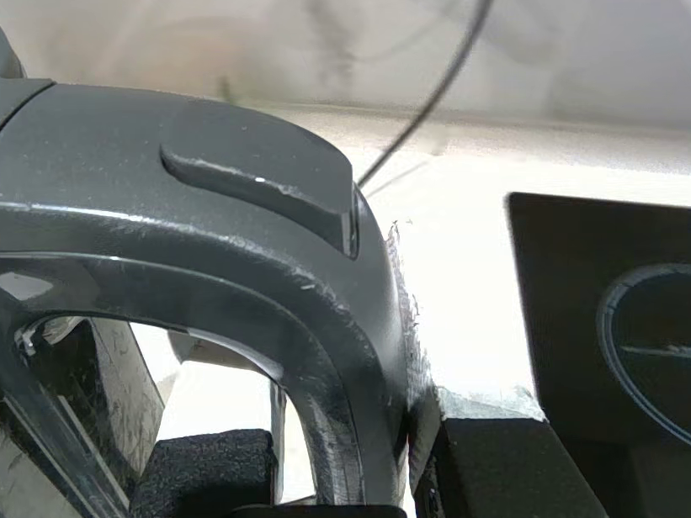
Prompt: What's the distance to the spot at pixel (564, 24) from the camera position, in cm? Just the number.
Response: 51.2

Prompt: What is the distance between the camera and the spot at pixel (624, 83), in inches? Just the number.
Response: 21.8

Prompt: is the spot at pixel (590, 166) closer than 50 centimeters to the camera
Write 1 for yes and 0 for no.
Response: 0

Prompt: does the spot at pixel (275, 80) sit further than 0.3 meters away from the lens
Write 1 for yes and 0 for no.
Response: 1

